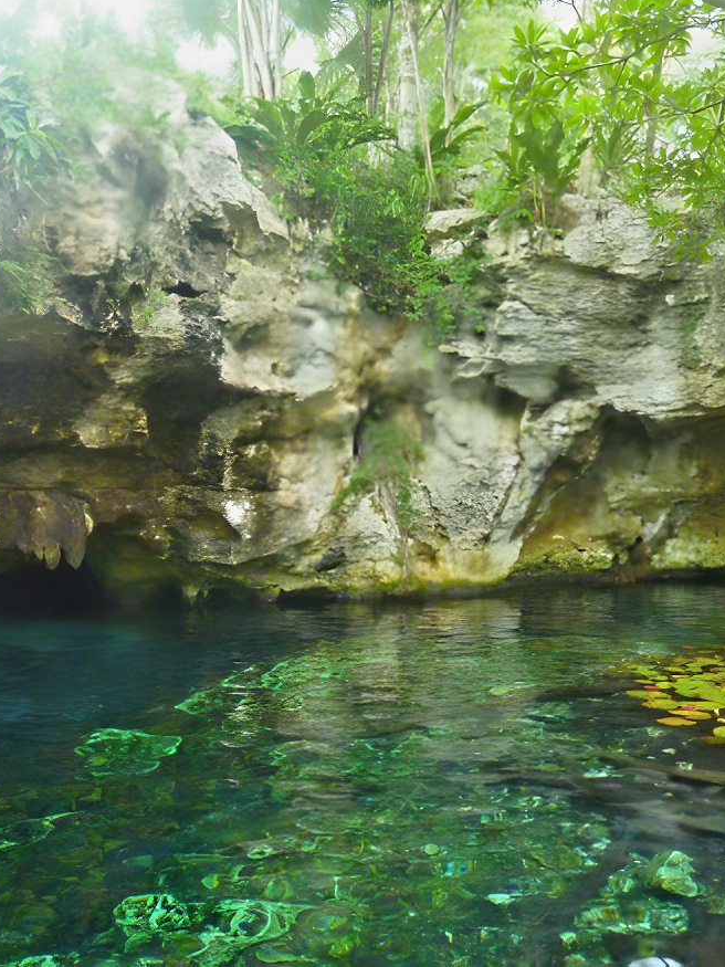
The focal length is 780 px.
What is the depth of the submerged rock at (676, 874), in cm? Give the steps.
Endpoints: (645, 874), (696, 874)
Actual size ≈ 19.5 cm
Size in the image = 696 − 645 = 51 px
Depth = focal length × actual size ÷ size in the image = 780 × 19.5 ÷ 51 = 298.2 cm
